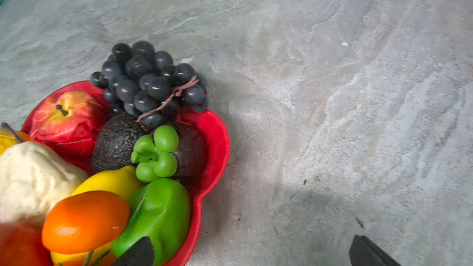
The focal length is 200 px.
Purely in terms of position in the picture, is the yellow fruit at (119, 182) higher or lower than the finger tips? Higher
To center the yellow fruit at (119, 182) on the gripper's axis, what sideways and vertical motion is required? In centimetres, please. left by 11.3, down by 2.7
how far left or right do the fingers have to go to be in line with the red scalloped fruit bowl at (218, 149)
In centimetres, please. left by 3.0
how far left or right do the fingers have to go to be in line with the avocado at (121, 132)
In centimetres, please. left by 12.5
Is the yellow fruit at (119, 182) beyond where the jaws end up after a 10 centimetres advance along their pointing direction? Nope
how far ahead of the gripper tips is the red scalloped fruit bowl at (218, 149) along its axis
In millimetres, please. 109
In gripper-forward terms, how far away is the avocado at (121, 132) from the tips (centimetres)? 11.6
